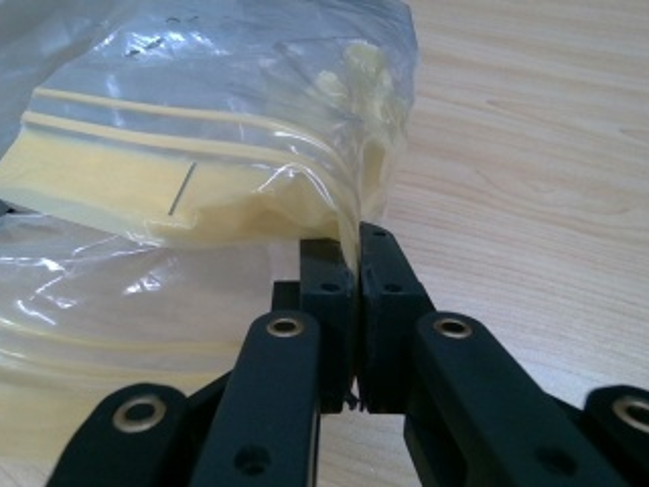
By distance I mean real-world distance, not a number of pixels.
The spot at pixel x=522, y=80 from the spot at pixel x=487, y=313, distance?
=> About 176 millimeters.
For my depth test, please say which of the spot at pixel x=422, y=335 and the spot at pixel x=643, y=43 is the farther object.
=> The spot at pixel x=643, y=43 is further away.
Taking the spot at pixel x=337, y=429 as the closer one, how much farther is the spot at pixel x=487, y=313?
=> Around 27 millimeters, I think.
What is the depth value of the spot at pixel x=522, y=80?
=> About 293 millimeters.
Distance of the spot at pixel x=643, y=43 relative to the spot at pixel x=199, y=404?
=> Straight line: 380 millimeters.
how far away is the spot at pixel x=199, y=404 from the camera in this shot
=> Roughly 63 millimeters from the viewpoint.
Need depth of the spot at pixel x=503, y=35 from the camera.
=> Around 323 millimeters.
